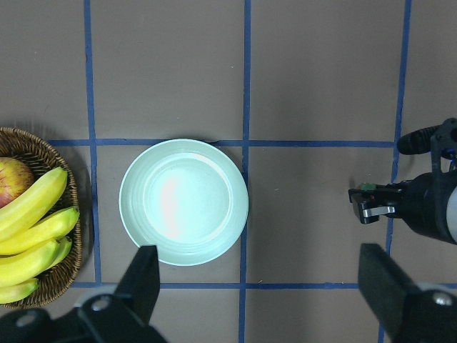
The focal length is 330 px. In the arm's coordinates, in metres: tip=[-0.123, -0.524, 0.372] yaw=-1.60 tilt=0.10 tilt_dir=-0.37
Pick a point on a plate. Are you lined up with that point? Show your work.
Plate: pixel (184, 204)
Spot straight below the gripper: (239, 170)
Offset right in the image ≈ -0.087 m
Offset up in the image ≈ -0.054 m
Image right, in the arm's axes = (cos(yaw), sin(yaw)) = (cos(-1.60), sin(-1.60)) = (-0.029, -1.000)
Image up, in the arm's axes = (-sin(yaw), cos(yaw)) = (1.000, -0.029)
Move = offset right × image right + offset up × image up = -0.087 × (-0.029, -1.000) + (-0.054) × (1.000, -0.029) = (-0.051, 0.089) m
Target = tip + move = (-0.123, -0.524) + (-0.051, 0.089) = (-0.174, -0.435) m
Distance to move = √((-0.051)² + 0.089²) = 0.103 m
Lined up (within 0.02 m)? 0.103 ≥ 0.02, so no
